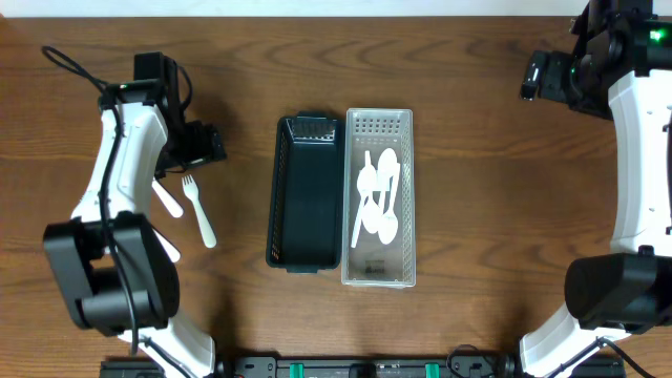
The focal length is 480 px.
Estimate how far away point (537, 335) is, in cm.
65.3
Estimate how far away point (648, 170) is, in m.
0.441
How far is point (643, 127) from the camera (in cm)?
45.1
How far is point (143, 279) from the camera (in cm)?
46.0
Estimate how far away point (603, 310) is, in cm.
46.8
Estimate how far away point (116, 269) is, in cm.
49.2
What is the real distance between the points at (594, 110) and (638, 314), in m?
0.291
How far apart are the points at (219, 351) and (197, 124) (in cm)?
35.8
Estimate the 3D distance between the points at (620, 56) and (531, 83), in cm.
19.8
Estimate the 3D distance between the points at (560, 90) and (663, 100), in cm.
20.3
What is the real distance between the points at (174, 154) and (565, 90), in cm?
56.4
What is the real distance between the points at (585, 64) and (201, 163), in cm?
56.7
